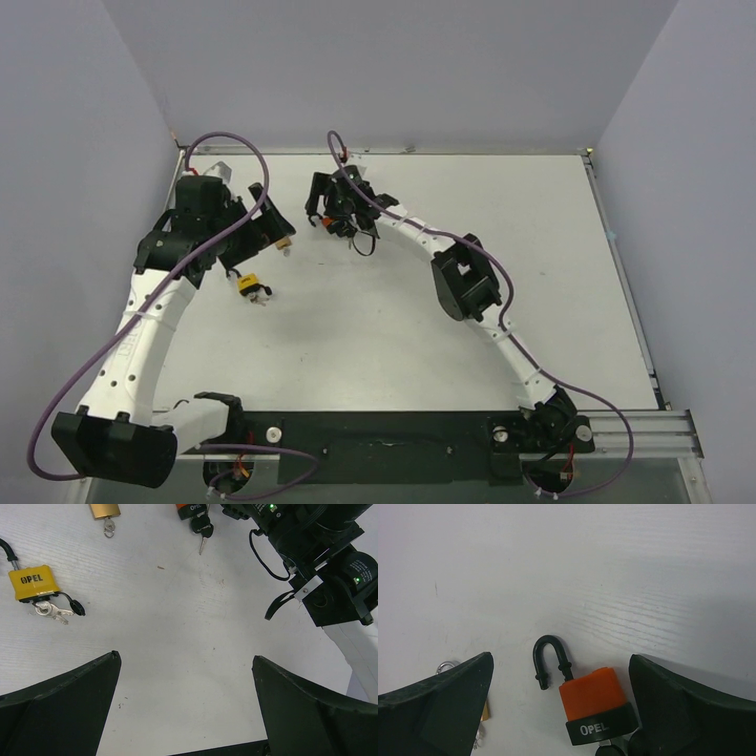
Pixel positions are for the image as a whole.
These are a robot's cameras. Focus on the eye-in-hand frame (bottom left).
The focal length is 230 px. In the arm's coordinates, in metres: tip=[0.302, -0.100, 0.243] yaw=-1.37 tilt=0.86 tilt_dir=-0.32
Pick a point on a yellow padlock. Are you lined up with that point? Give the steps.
Yellow padlock: pixel (34, 582)
Going straight down, the gripper lands at: (114, 620)
Gap right in the image ≈ -0.096 m
Gap up in the image ≈ 0.054 m
Image right, in the arm's axes = (cos(yaw), sin(yaw)) = (cos(-1.37), sin(-1.37)) = (0.199, -0.980)
Image up, in the arm's axes = (-sin(yaw), cos(yaw)) = (0.980, 0.199)
Move = gap right × image right + gap up × image up = -0.096 × (0.199, -0.980) + 0.054 × (0.980, 0.199) = (0.034, 0.105) m
New position = tip + move = (0.302, -0.100) + (0.034, 0.105) = (0.336, 0.005) m
Length of the move = √(0.034² + 0.105²) = 0.110 m
Lined up (within 0.02 m)? 0.110 ≥ 0.02, so no
